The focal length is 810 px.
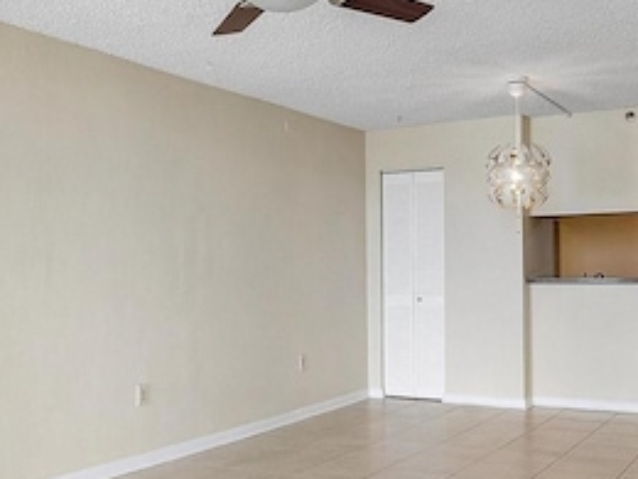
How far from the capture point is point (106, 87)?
474 cm

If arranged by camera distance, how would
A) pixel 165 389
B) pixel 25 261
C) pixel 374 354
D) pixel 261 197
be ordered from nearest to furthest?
pixel 25 261
pixel 165 389
pixel 261 197
pixel 374 354

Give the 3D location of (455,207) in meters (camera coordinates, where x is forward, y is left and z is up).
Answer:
(6.99, -1.17, 0.26)

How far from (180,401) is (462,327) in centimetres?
277

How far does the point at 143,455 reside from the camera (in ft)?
16.0

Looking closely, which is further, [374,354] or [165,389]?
[374,354]

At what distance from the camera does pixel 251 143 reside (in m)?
5.93

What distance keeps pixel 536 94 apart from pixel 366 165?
77.1 inches

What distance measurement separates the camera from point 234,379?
5657 millimetres

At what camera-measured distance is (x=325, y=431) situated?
5871mm

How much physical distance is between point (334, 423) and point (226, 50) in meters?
2.95

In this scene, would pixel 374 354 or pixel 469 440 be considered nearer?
pixel 469 440

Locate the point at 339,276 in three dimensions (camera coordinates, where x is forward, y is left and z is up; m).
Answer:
(6.95, -0.18, -0.33)

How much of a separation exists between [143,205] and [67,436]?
4.69 ft

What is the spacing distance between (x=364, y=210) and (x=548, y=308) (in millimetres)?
1837

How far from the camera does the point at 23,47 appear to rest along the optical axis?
426 centimetres

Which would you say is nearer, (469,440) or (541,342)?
(469,440)

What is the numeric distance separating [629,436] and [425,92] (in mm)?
2770

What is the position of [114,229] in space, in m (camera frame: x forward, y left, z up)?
(4.76, 1.20, 0.05)

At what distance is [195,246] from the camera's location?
534 centimetres

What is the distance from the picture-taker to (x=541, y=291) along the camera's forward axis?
6.79 meters

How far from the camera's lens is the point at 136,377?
4857 millimetres

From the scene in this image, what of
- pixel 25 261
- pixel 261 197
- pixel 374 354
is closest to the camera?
pixel 25 261
